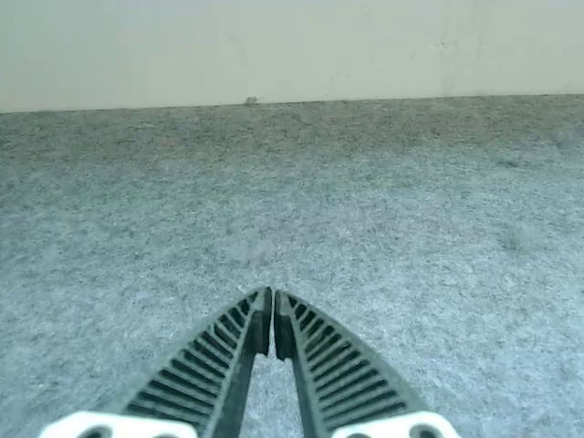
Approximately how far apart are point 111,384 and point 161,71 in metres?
0.297

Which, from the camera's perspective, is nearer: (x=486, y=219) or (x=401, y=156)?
(x=486, y=219)

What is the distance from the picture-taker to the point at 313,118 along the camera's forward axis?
1.304ft

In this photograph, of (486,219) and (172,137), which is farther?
(172,137)

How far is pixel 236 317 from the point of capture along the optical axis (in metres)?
0.120

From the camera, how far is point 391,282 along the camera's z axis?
0.247 meters

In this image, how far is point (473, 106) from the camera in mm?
416

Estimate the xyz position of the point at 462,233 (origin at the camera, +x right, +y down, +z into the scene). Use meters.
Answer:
(0.108, 0.009, 0.280)

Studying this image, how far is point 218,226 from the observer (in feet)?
0.929

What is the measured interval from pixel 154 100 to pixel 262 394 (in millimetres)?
323

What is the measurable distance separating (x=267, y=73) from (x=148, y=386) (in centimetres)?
36.3

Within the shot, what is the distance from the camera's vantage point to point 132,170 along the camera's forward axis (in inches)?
13.08

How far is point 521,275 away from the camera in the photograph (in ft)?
0.828

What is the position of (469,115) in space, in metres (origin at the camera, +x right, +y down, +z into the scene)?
(0.163, -0.102, 0.403)

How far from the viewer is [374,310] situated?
232mm

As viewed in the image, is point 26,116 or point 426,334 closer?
point 426,334

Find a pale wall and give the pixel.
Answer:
(292, 46)

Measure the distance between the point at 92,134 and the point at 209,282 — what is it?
0.217 meters
